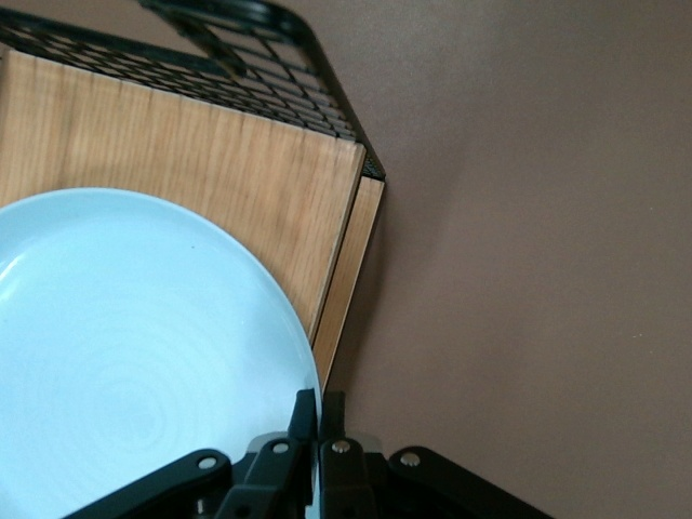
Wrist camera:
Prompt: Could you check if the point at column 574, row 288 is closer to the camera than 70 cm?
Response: Yes

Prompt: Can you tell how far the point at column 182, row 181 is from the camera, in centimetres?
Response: 16.3

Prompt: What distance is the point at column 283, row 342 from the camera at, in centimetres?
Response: 16.0

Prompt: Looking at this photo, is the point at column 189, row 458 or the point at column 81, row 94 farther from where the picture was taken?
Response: point at column 81, row 94

